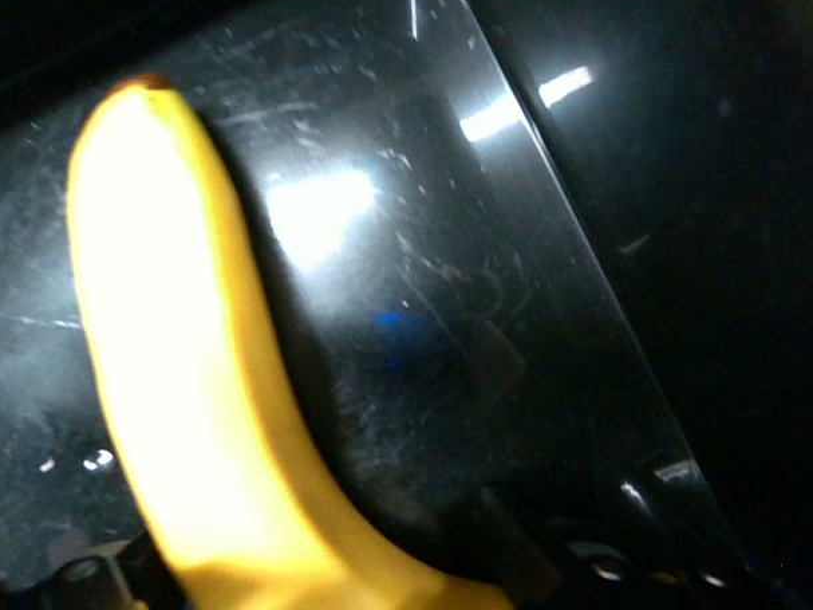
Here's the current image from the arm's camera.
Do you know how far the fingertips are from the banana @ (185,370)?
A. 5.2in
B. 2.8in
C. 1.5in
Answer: B
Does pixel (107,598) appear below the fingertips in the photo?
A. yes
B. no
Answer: A
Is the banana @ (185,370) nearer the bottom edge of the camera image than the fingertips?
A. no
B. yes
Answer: A
